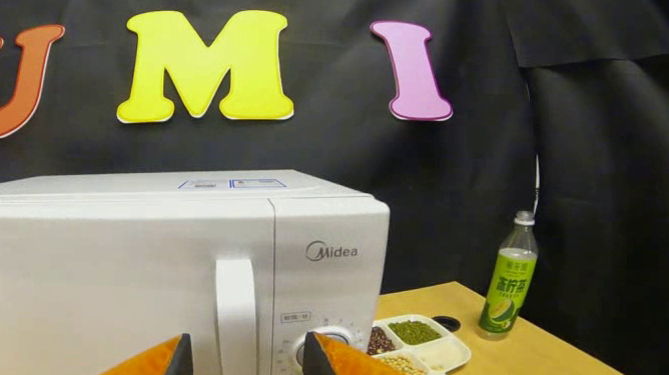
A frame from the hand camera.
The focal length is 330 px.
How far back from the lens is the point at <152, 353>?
Around 10.6 cm.
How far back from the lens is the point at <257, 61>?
Around 54.9 cm.
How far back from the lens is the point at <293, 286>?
Around 17.2 cm.
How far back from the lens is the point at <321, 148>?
Around 58.1 cm.
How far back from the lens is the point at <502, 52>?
Around 76.0 cm.
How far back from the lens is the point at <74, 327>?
Around 12.8 cm.
